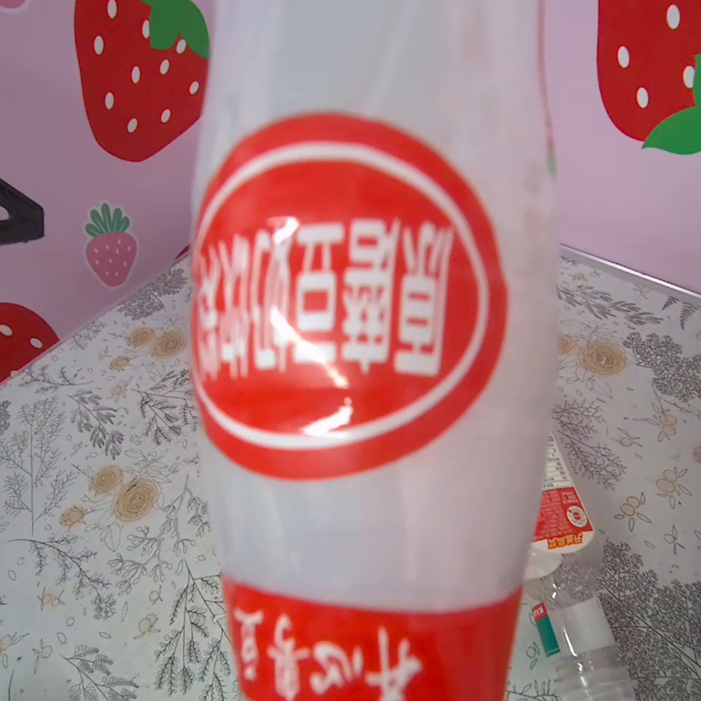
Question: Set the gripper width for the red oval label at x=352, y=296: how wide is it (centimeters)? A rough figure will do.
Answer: 4

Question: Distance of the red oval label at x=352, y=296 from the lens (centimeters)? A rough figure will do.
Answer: 5

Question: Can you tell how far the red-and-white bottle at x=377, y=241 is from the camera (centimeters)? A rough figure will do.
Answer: 5

